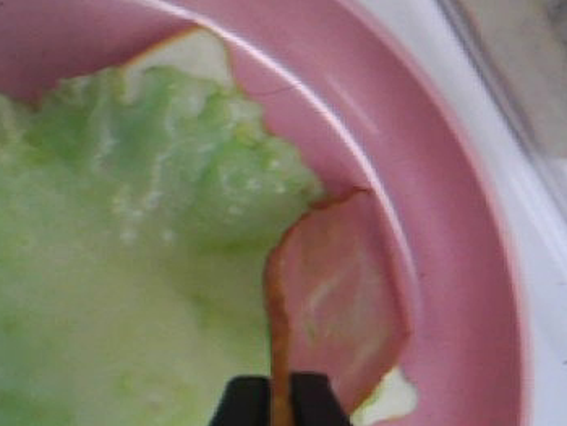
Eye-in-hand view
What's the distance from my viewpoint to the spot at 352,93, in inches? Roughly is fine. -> 8 inches
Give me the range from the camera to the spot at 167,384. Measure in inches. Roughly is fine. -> 7 inches
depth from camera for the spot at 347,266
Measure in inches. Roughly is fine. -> 7 inches
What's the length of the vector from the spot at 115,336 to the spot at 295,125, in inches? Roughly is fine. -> 3 inches
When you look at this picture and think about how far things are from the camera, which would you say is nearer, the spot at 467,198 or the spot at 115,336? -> the spot at 115,336
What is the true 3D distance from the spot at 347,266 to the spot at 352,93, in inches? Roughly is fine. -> 2 inches
